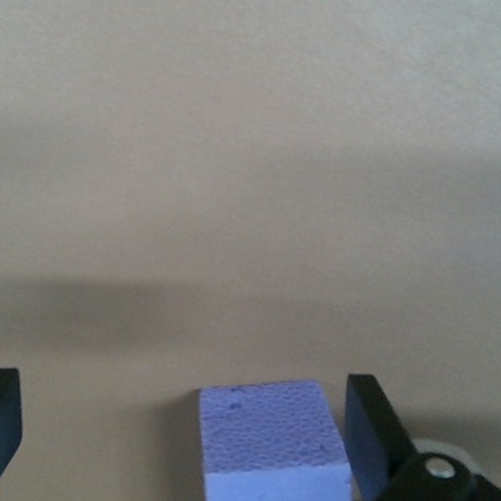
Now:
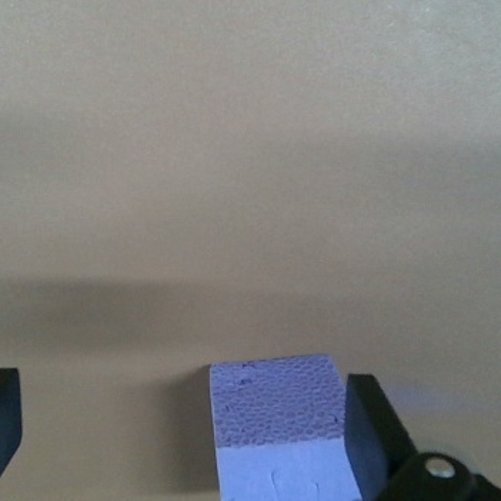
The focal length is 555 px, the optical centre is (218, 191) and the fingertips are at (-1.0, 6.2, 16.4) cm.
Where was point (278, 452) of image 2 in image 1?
[265, 478]
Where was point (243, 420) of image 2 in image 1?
[231, 445]
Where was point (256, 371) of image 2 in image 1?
[245, 396]
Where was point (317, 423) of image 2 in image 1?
[303, 449]
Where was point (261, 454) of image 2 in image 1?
[249, 480]
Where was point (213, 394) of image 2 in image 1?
[203, 419]
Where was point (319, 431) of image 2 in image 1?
[304, 458]
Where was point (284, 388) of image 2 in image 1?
[272, 414]
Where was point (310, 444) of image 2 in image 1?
[296, 471]
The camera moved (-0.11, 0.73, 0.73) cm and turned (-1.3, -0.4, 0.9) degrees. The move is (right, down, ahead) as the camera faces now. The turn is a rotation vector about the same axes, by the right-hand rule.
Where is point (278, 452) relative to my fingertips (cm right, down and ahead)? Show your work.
Same point in image 1: (265, 478)
Lens distortion: small
Without the rotation = (265, 478) rotated by (1.3, 0.4, -0.9) degrees = (273, 462)
Shift in y = 462 − 452 = 10 px
Pixels from centre = 462 − 191 = 271 px
Depth = (focal length × move down − pixels from centre × move ahead) ÷ shift = (555 × 0.73 − 271 × 0.73) ÷ 10 = (405.15 − 197.83) ÷ 10 = 207.32 ÷ 10 = 20.7 cm
Right of the camera = (x − centre x) × depth ÷ focal length = (278 − 218) × 20.7 ÷ 555 = 2.2 cm
Down from the camera = (y − centre y) × depth ÷ focal length = (452 − 191) × 20.7 ÷ 555 = 9.7 cm
From the fingertips = (right, down, depth) − fingertips = (2.2, 9.7, 20.7) − (-1.0, 6.2, 16.4) = (3.2, 3.5, 4.3) cm
Between the fingers? no
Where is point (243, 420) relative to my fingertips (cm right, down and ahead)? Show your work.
Same point in image 1: (231, 445)
Lens distortion: small
Without the rotation = (231, 445) rotated by (1.3, 0.4, -0.9) degrees = (239, 430)
Shift in y = 430 − 420 = 10 px
Pixels from centre = 430 − 191 = 239 px
Depth = (focal length × move down − pixels from centre × move ahead) ÷ shift = (555 × 0.73 − 239 × 0.73) ÷ 10 = (405.15 − 174.47) ÷ 10 = 230.68 ÷ 10 = 23.1 cm
Right of the camera = (x − centre x) × depth ÷ focal length = (243 − 218) × 23.1 ÷ 555 = 1.0 cm
Down from the camera = (y − centre y) × depth ÷ focal length = (420 − 191) × 23.1 ÷ 555 = 9.5 cm
From the fingertips = (right, down, depth) − fingertips = (1.0, 9.5, 23.1) − (-1.0, 6.2, 16.4) = (2.0, 3.3, 6.7) cm
Between the fingers? no
